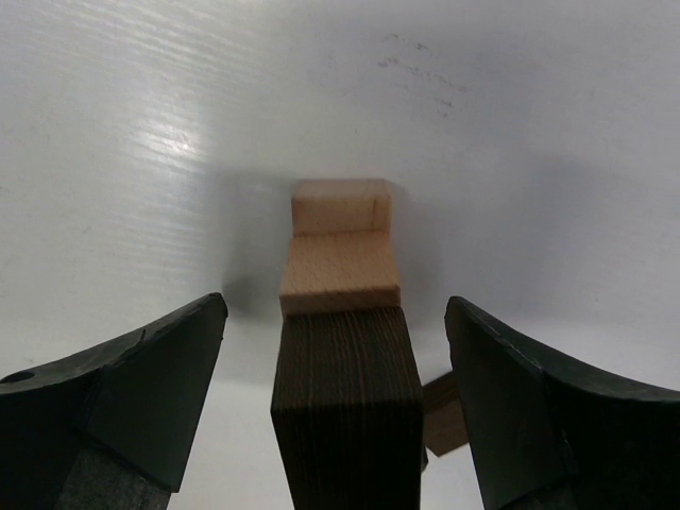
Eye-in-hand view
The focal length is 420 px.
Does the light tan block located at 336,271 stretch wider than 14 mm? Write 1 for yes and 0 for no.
1
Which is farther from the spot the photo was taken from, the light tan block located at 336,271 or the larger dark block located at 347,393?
the light tan block
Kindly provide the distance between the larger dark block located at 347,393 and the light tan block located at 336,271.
0.035 m
